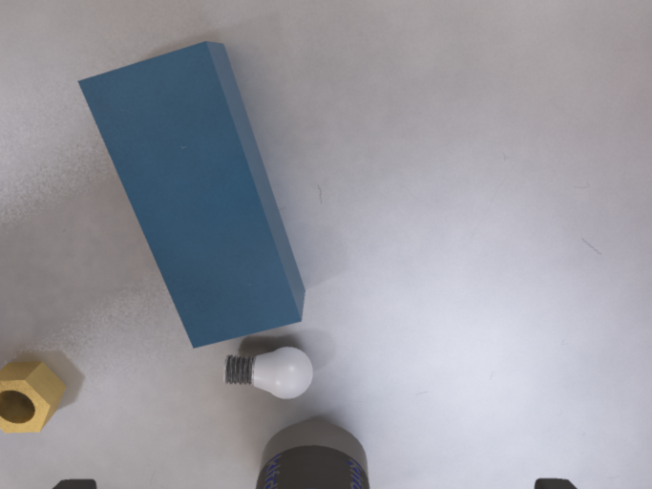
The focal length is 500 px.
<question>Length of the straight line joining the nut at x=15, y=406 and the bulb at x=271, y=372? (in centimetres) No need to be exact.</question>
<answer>Estimated: 12 cm.</answer>
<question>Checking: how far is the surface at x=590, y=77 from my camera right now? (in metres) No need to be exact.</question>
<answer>0.17 m.</answer>
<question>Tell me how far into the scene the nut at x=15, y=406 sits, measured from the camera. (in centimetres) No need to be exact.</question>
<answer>Approximately 22 cm.</answer>
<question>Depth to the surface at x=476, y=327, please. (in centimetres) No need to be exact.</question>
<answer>Close to 21 cm.</answer>
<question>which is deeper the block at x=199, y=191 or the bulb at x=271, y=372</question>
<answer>It would be the bulb.</answer>
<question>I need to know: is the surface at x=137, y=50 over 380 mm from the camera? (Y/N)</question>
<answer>N</answer>
